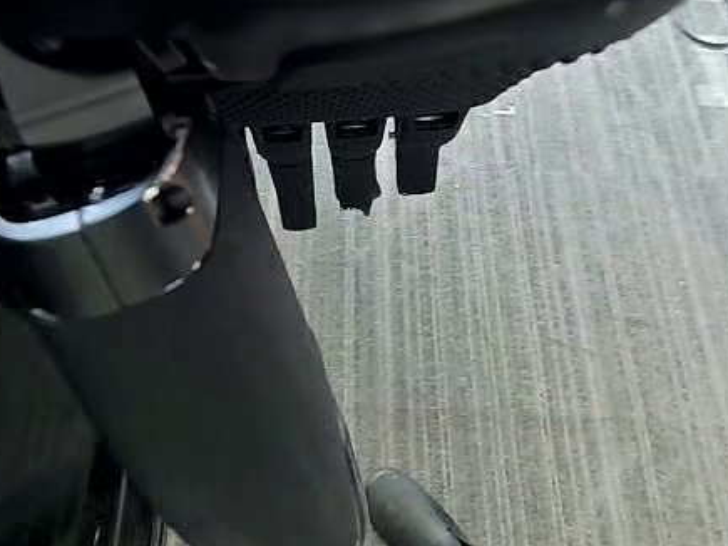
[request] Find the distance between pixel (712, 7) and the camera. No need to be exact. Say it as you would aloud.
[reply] Nine hundred thirty-one millimetres
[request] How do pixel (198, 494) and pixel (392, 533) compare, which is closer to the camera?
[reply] Pixel (198, 494)
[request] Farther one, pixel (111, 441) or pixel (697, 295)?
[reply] Pixel (697, 295)
